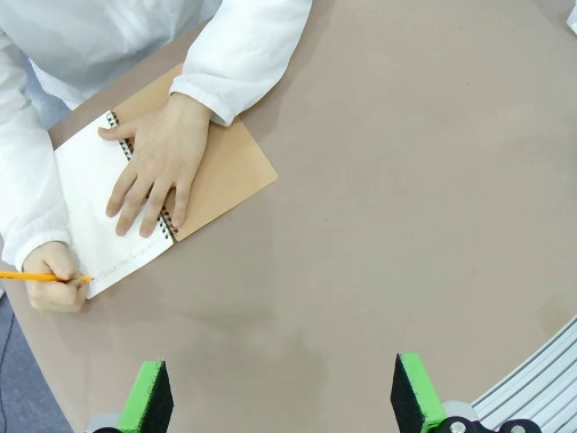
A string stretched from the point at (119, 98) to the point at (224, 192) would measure 20.4 cm.
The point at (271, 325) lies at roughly 45.0 cm from the camera.
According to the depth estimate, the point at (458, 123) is 47.2 cm from the camera.
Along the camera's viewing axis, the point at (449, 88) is 48.1 cm out.
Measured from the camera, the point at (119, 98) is 51.1 cm away.
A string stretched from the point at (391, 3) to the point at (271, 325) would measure 44.7 cm.
